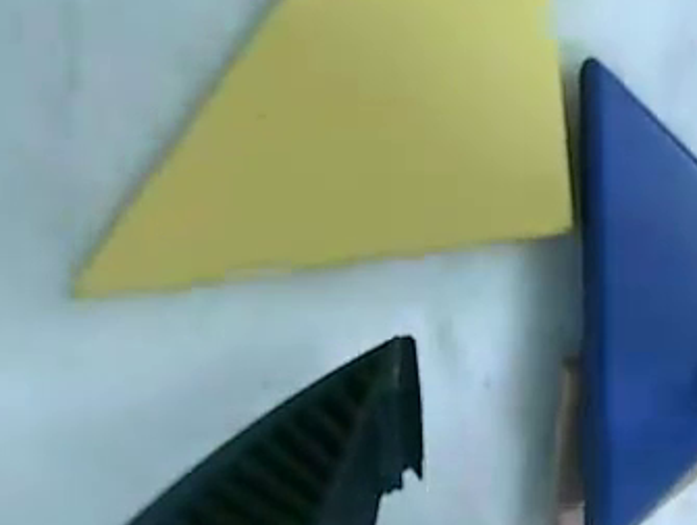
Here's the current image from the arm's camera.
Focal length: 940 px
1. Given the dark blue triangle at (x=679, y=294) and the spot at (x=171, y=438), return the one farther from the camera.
the spot at (x=171, y=438)
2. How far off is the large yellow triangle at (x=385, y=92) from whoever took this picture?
approx. 12.6 centimeters
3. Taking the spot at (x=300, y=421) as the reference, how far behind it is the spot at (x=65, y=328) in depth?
approx. 3.4 centimeters
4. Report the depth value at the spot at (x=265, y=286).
approx. 13.9 centimeters
